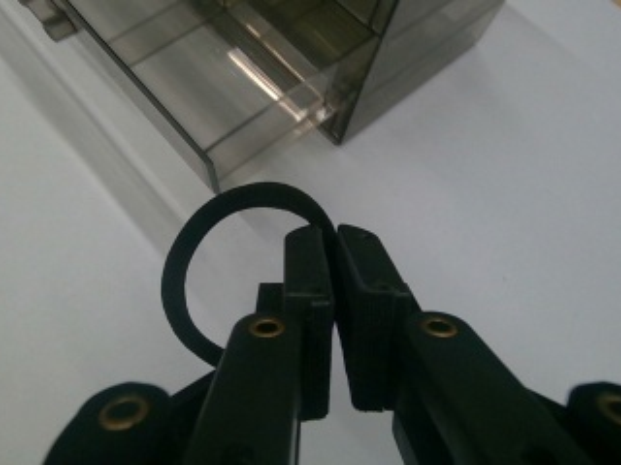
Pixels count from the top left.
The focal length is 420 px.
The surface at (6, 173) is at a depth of 19.0 cm.
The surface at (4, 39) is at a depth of 21.9 cm.
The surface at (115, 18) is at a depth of 23.7 cm.
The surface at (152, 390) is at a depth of 6.0 cm.
